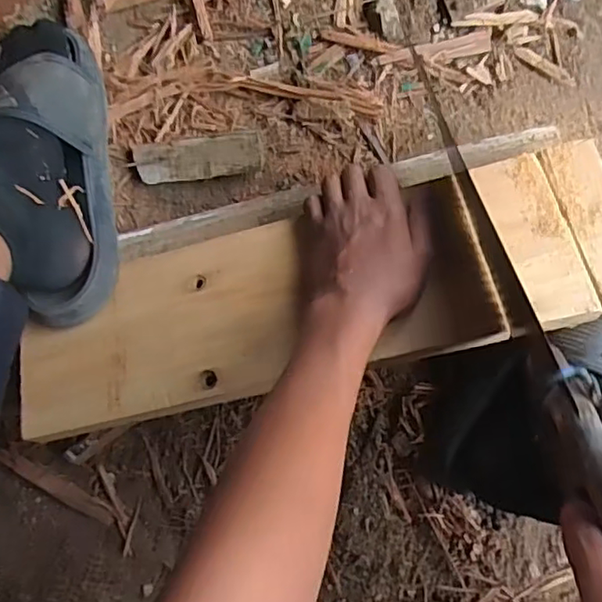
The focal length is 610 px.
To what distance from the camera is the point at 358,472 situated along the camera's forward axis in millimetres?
541

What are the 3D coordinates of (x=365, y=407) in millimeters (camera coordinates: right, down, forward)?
(58, 97, 548)

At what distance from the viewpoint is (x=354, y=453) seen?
1.787 ft

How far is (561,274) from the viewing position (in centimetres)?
41.1

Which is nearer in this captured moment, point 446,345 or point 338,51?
point 446,345

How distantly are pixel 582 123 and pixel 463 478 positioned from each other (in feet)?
1.091

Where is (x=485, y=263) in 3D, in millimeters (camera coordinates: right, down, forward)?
(130, -27, 426)

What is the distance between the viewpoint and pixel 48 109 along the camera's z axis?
47.9 cm

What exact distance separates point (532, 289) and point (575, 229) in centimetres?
5.4

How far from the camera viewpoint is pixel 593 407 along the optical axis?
29.9 centimetres

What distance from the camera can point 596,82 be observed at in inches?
21.51

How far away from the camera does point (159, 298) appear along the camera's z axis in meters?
0.478

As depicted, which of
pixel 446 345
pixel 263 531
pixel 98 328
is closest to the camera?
pixel 263 531

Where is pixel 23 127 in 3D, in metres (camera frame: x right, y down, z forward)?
(-0.207, -0.130, 0.453)

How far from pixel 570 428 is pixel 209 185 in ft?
1.349

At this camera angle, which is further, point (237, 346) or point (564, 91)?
point (564, 91)

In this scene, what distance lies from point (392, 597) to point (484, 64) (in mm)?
493

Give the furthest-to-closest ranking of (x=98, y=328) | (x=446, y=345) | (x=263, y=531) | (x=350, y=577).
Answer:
(x=350, y=577) → (x=98, y=328) → (x=446, y=345) → (x=263, y=531)

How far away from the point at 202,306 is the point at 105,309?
0.081 m

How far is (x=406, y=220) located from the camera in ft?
1.394

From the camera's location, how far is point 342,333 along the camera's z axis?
0.360 meters

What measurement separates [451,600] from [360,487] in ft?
0.418
